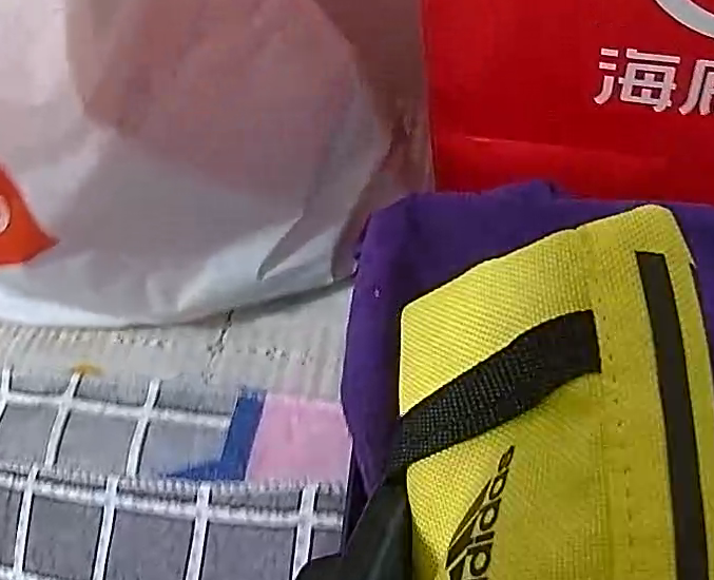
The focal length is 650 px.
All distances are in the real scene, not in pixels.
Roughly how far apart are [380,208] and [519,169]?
62 mm

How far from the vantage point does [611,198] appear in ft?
0.86

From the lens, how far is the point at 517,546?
0.08m

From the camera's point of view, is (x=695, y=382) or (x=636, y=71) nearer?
(x=695, y=382)

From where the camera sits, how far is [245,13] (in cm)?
20.0

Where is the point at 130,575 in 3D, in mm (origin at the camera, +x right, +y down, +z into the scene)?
(-93, 103, 222)

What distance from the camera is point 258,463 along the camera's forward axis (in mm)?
242

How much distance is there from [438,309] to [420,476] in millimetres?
31

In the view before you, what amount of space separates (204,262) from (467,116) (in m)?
0.12

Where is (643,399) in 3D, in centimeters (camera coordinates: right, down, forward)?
(3.8, 1.5, 7.9)

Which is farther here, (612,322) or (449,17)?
(449,17)

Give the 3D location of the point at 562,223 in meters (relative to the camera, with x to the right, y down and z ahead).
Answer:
(0.081, -0.027, 0.247)

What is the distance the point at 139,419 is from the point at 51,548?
6.8 cm

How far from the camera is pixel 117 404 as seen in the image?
265 mm

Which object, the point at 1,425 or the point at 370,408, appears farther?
the point at 1,425

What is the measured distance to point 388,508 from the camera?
101 mm

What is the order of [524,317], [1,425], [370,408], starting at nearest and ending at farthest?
[524,317], [370,408], [1,425]

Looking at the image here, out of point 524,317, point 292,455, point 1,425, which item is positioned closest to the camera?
point 524,317

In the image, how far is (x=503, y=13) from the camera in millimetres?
212

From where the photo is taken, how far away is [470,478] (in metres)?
0.09

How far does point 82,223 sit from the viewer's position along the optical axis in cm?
20.4

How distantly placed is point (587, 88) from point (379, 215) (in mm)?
96

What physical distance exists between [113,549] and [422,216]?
7.12 inches
